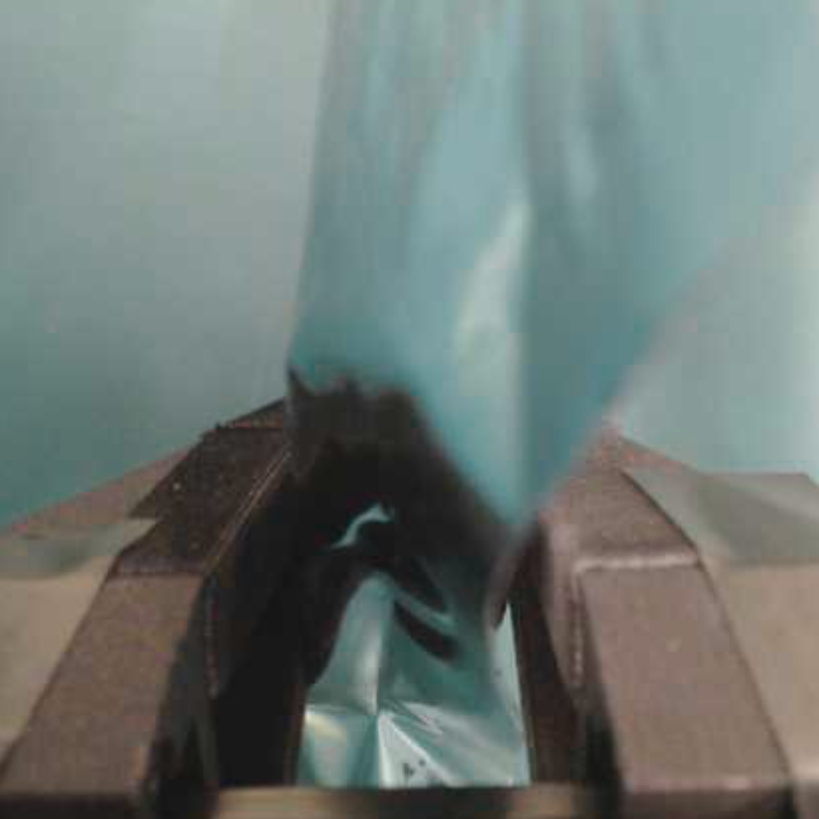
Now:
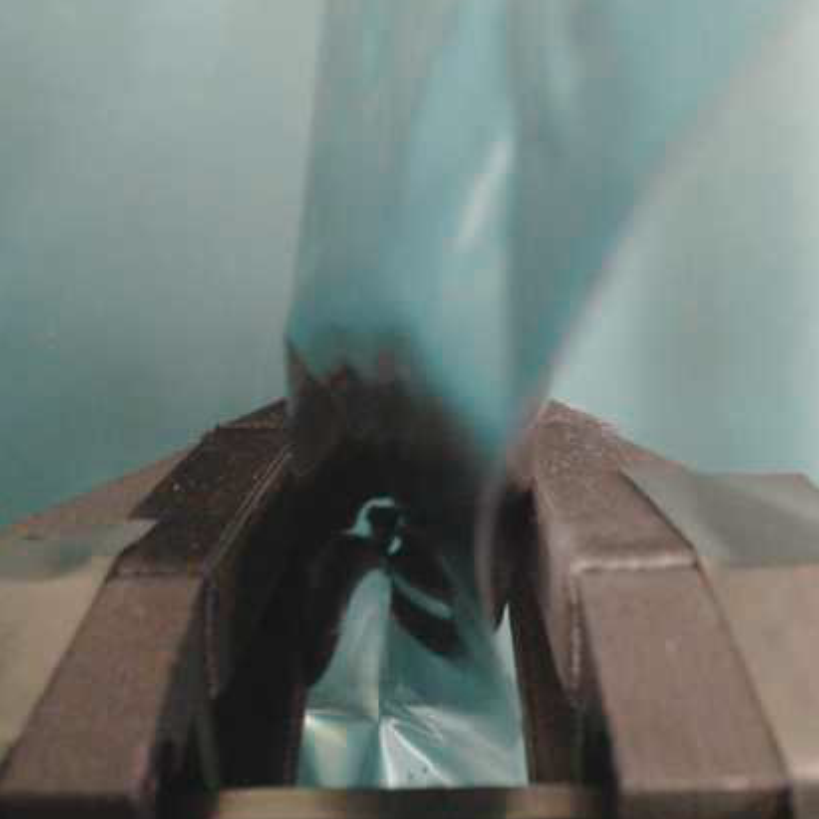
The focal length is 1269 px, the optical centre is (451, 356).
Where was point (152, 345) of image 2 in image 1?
[151, 345]
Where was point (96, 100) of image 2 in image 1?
[96, 103]
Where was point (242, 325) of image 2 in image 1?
[240, 325]
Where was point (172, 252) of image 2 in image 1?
[171, 253]
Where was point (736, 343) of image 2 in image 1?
[731, 344]
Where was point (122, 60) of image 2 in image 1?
[121, 64]
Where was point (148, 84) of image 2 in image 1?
[147, 87]
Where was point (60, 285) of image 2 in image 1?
[60, 286]
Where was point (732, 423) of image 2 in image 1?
[727, 423]
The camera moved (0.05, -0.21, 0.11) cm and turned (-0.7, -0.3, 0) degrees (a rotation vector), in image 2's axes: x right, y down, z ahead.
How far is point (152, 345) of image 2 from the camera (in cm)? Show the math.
Match in image 1: (151, 345)
Lens distortion: small
With the camera's turn undone = (151, 345) rotated by (0.7, 0.3, 0) degrees = (158, 330)
Shift in y = 330 − 345 = -15 px
Pixels from centre = 330 − 356 = -26 px
Depth = (focal length × move down − pixels from centre × move ahead) ÷ shift = (1269 × (-0.21) − (-26) × 0.11) ÷ (-15) = (-266.49 − (-2.86)) ÷ (-15) = -263.63 ÷ (-15) = 17.6 cm
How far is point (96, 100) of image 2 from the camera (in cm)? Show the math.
Match in image 1: (96, 103)
Lens distortion: small
With the camera's turn undone = (96, 103) rotated by (0.7, 0.3, 0) degrees = (102, 87)
Shift in y = 87 − 100 = -13 px
Pixels from centre = 87 − 356 = -269 px
Depth = (focal length × move down − pixels from centre × move ahead) ÷ shift = (1269 × (-0.21) − (-269) × 0.11) ÷ (-13) = (-266.49 − (-29.59)) ÷ (-13) = -236.9 ÷ (-13) = 18.2 cm
